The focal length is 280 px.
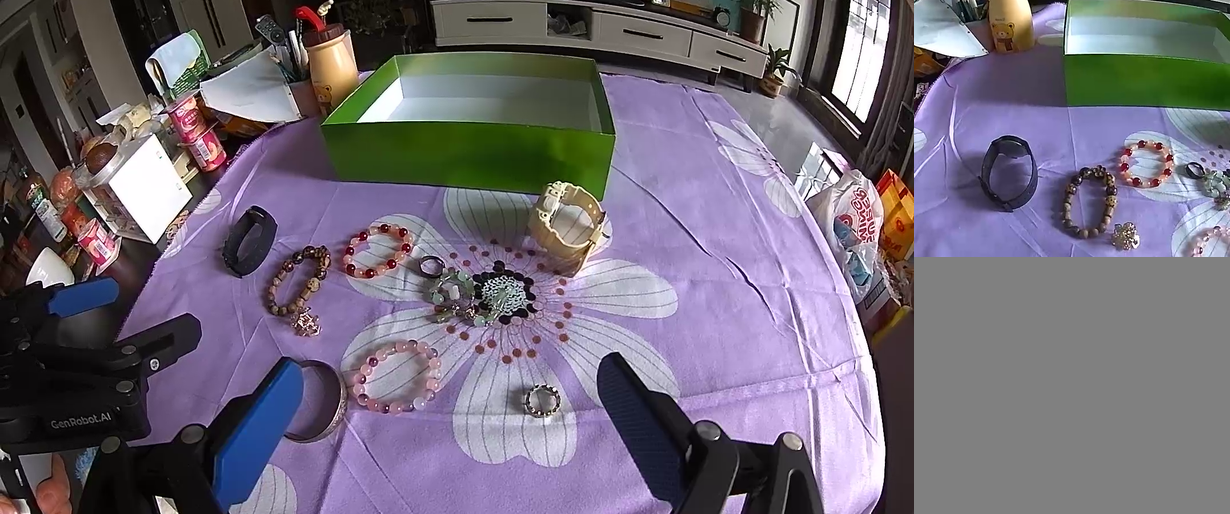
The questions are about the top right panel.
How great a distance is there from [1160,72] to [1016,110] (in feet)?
0.582

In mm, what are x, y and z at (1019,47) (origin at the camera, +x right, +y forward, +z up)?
(-85, 442, 138)

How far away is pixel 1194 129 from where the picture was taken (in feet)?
1.008

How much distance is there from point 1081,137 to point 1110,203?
0.296ft

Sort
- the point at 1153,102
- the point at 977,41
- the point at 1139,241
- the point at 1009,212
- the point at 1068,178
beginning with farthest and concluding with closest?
1. the point at 977,41
2. the point at 1153,102
3. the point at 1068,178
4. the point at 1009,212
5. the point at 1139,241

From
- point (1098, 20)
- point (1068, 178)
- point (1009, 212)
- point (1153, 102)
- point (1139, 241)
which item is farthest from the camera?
point (1098, 20)

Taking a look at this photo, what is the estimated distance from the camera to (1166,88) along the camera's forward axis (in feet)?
1.024

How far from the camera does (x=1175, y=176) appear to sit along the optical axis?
0.260 metres

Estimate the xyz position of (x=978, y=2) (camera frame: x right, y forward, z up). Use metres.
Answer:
(-0.171, 0.460, 0.244)

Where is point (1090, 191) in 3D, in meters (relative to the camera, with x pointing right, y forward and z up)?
(0.017, 0.251, -0.059)

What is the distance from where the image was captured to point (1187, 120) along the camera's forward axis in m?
0.318

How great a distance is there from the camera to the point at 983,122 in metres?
0.326

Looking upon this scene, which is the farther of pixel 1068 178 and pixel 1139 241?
pixel 1068 178

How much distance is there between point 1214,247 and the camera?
8.01 inches

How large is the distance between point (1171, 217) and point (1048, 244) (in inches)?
4.44

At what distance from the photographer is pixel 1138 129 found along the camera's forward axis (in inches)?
12.10

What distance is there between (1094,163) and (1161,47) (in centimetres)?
27.7

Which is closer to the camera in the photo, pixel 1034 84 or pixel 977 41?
pixel 1034 84

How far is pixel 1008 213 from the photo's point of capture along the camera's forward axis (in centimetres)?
23.6

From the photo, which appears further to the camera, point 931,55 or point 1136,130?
point 931,55

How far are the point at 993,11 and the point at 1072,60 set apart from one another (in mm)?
202

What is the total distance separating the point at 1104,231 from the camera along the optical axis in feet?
0.723

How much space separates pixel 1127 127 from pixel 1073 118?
0.208ft
